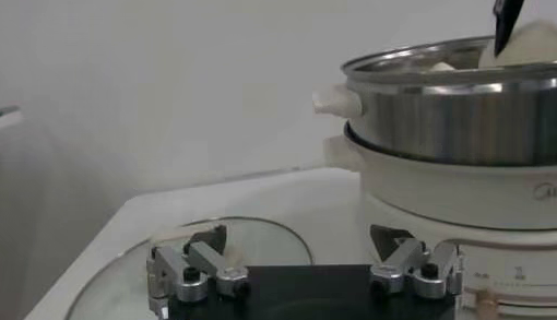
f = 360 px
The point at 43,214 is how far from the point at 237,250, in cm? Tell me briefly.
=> I get 51.6 centimetres.
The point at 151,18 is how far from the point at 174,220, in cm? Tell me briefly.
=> I get 35.7 centimetres.
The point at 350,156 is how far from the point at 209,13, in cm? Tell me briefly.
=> I get 40.9 centimetres.
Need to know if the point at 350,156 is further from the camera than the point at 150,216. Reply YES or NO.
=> NO
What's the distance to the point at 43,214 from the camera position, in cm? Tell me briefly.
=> Looks like 75.7 centimetres.
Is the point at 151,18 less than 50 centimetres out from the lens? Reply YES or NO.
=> NO
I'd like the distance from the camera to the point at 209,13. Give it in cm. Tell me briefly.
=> It's 63.0 centimetres away.
